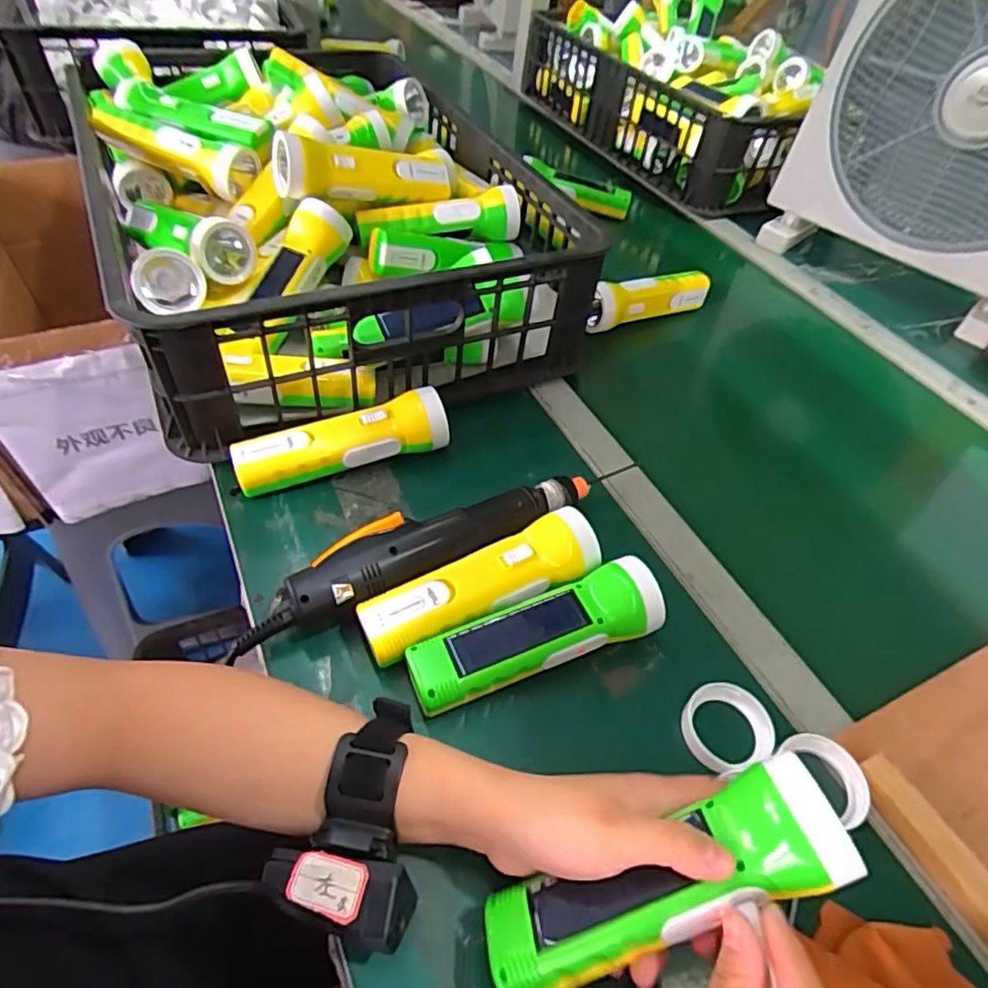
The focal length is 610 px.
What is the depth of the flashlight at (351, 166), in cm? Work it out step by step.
Opposite edges: (270, 162), (453, 193)
Physical span across the view ≈ 18.2 cm
Span in pixels = √((453 - 270)² + (193 - 162)²) = 186 px
Distance = focal length × physical span / span in pixels = 610 × 18.2 / 186 = 59.7 cm
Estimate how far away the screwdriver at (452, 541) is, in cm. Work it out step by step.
Opposite edges: (278, 608), (579, 477)
Physical span across the view ≈ 24.5 cm
Span in pixels = √((579 - 278)² + (608 - 477)²) = 328 px
Distance = focal length × physical span / span in pixels = 610 × 24.5 / 328 = 45.6 cm
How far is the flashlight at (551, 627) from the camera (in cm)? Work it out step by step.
Opposite edges: (411, 681), (659, 586)
Physical span across the view ≈ 17.6 cm
Span in pixels = √((659 - 411)² + (681 - 586)²) = 266 px
Distance = focal length × physical span / span in pixels = 610 × 17.6 / 266 = 40.4 cm
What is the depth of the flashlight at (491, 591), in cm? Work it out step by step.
Opposite edges: (364, 638), (594, 532)
Physical span across the view ≈ 17.6 cm
Span in pixels = √((594 - 364)² + (638 - 532)²) = 253 px
Distance = focal length × physical span / span in pixels = 610 × 17.6 / 253 = 42.4 cm
